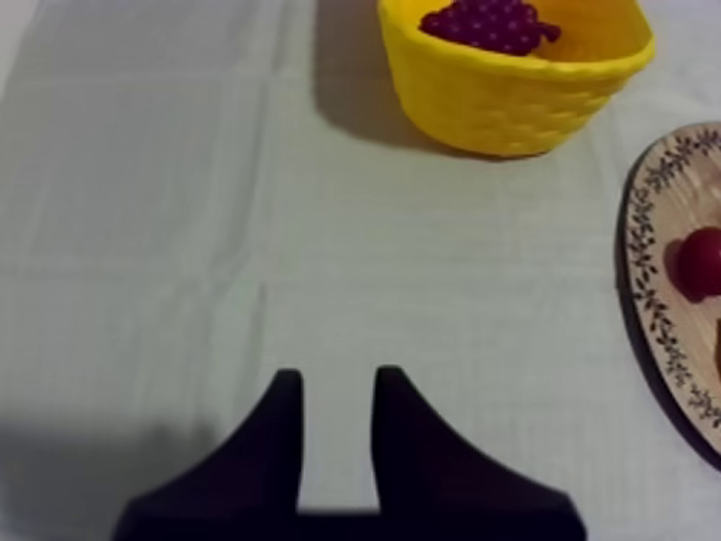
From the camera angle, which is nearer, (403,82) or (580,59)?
(403,82)

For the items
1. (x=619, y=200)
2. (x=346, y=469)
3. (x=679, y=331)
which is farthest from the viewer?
(x=619, y=200)

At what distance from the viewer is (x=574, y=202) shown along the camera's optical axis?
0.394 metres

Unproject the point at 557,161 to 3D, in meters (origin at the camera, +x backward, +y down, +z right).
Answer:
(-0.408, -0.084, 0.154)

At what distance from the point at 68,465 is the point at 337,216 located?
242mm

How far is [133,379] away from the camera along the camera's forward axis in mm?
322

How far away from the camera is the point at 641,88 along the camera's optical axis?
0.451 m

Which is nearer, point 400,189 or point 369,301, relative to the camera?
point 369,301

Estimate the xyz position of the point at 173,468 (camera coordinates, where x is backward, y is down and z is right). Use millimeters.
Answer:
(-302, 118, -109)

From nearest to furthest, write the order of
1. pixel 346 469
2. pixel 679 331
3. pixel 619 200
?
pixel 346 469, pixel 679 331, pixel 619 200

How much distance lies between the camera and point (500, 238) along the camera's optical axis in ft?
1.240

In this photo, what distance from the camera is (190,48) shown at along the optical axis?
17.32 inches

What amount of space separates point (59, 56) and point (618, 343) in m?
0.524

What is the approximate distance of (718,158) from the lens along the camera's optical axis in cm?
41.3

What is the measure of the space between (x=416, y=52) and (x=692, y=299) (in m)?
0.265

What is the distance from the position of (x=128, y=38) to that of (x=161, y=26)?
0.032 m

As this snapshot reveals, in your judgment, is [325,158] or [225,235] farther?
[325,158]

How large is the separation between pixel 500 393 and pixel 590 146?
22.0 centimetres

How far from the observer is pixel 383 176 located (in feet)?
1.291

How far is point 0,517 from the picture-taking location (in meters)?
0.276

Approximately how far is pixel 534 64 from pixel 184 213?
0.250 m

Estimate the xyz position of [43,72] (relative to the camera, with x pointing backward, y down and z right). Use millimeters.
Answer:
(-427, -184, -288)

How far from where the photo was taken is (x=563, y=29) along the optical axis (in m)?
0.423
